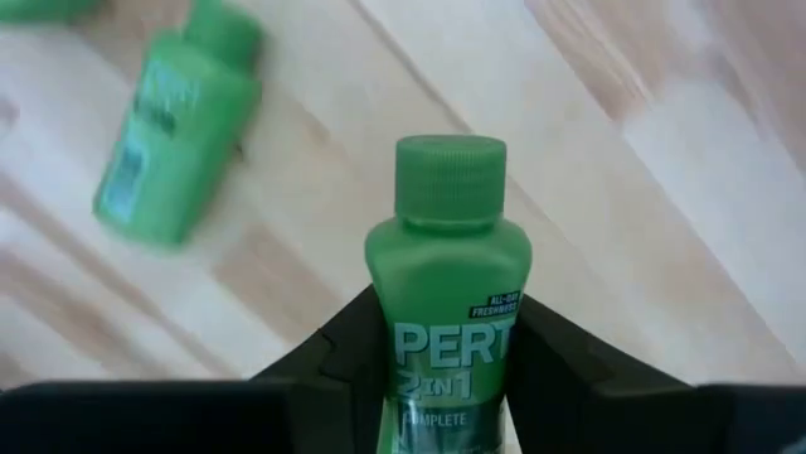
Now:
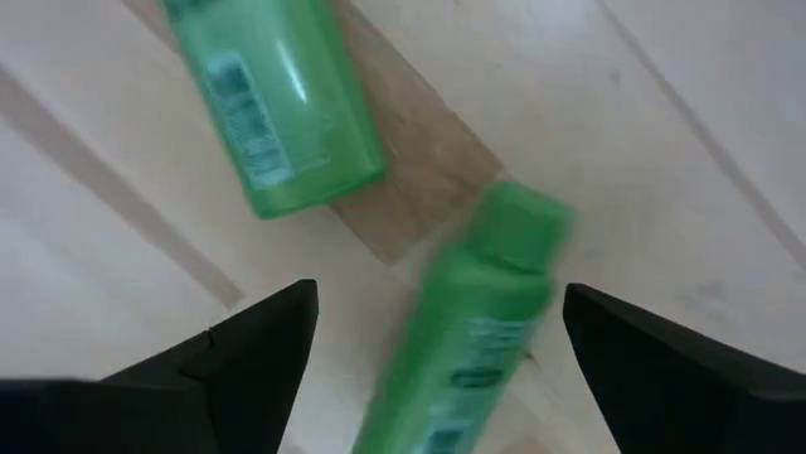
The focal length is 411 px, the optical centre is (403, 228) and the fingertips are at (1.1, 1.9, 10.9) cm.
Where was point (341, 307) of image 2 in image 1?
[94, 121]
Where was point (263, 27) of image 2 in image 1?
out of view
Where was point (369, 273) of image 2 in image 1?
[114, 92]
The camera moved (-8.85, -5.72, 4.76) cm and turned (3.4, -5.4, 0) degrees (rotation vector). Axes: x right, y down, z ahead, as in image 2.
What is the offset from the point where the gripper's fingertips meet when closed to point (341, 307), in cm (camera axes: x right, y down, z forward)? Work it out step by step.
In image 1: (94, 121)
Lens distortion: small
Corrected for the turn = (94, 121) rotated by (-3.4, 5.4, 0) degrees = (154, 152)
Shift in x = 154 - 341 = -187 px
Pixels from centre = 154 - 403 = -249 px
Depth = (focal length * move right - pixels from centre * move ahead) / shift = (411 * (-8.85) - (-249) * 4.76) / (-187) = (-3637.35 - (-1185.24)) / (-187) = -2452.11 / (-187) = 13.1 cm
Right of the camera = (x - centre x) * depth / focal length = (341 - 403) * 13.1 / 411 = -2.0 cm
Down from the camera = (y - centre y) * depth / focal length = (307 - 228) * 13.1 / 411 = 2.5 cm
Offset = (right, down, depth) - fingertips = (-2.0, 2.5, 13.1) - (1.1, 1.9, 10.9) = (-3.1, 0.6, 2.2) cm
Between the fingers? no
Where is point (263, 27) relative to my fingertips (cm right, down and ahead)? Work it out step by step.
In image 1: out of view, so can't triangulate
Depth by eye: about 8.9 cm
Right of the camera = (x - centre x) * depth / focal length = (263 - 403) * 8.9 / 411 = -3.0 cm
Down from the camera = (y - centre y) * depth / focal length = (27 - 228) * 8.9 / 411 = -4.4 cm
Offset = (right, down, depth) - fingertips = (-3.0, -4.4, 8.9) - (1.1, 1.9, 10.9) = (-4.1, -6.3, -2.0) cm
Between the fingers? no
